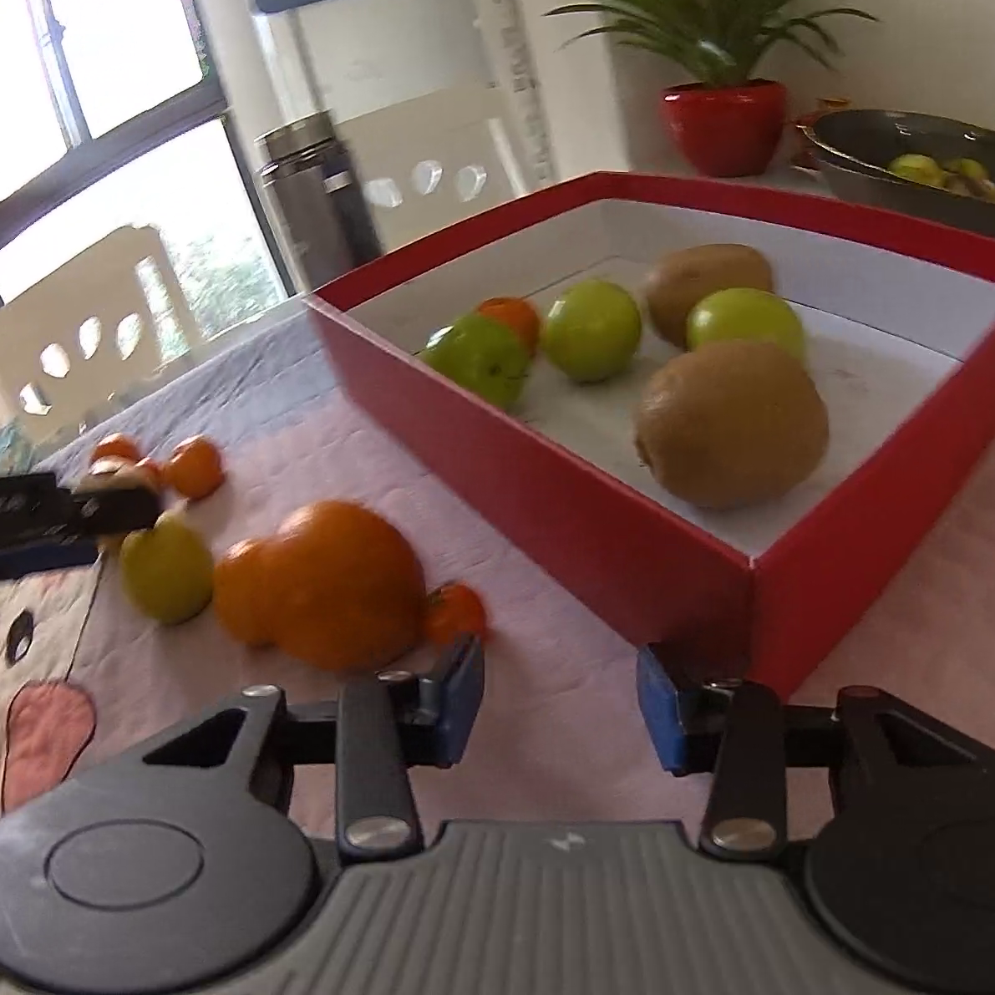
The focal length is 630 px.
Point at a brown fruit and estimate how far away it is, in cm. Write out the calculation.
Location: (730, 419)
Edges: (693, 352), (766, 499)
Span in pixels = √((766 - 693)² + (499 - 352)²) = 164 px
Actual span ≈ 5.4 cm
Depth = focal length · actual span / span in pixels = 630 · 5.4 / 164 = 20.7 cm
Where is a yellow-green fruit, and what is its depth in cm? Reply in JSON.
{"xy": [164, 563], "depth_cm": 21.7}
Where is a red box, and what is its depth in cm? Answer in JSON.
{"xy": [930, 314], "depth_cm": 25.2}
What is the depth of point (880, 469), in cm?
13.0
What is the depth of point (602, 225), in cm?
40.5
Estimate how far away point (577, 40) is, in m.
0.690
